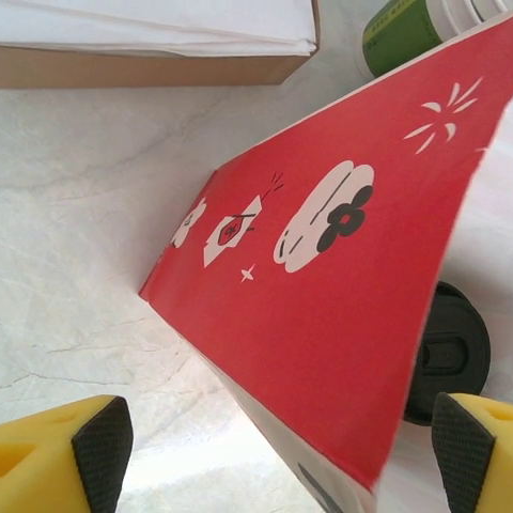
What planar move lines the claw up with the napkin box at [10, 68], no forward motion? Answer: 14.9 centimetres left, 6.6 centimetres up
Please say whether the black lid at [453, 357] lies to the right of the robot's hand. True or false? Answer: true
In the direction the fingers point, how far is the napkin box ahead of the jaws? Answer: 18.6 centimetres
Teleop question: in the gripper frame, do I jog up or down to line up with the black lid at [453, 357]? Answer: down
